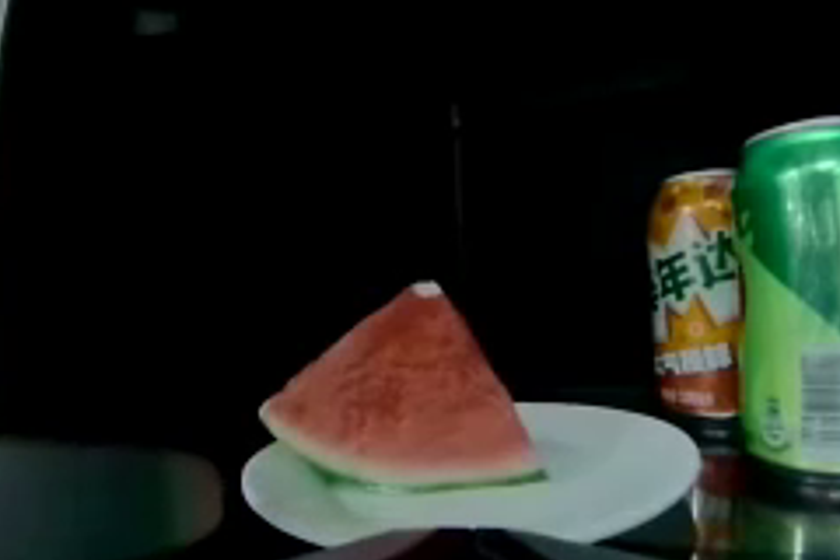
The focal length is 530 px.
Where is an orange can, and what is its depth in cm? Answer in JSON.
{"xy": [694, 232], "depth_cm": 22.0}
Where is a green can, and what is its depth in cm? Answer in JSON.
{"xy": [827, 201], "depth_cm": 14.2}
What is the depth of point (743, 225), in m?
0.167
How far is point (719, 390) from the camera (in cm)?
21.3
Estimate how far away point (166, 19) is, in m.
0.201
